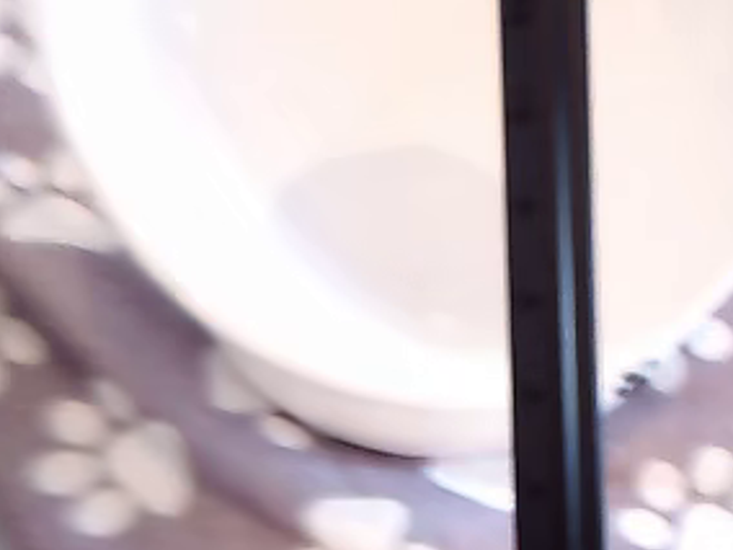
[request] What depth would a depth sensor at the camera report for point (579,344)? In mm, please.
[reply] 112 mm
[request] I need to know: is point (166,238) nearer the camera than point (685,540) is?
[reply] Yes
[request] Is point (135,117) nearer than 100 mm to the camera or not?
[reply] No
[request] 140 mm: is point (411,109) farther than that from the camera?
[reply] Yes
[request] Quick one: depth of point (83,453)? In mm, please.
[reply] 243 mm
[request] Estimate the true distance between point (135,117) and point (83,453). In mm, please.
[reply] 84 mm
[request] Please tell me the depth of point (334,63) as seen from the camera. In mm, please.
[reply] 220 mm
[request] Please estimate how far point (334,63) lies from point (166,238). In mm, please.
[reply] 56 mm
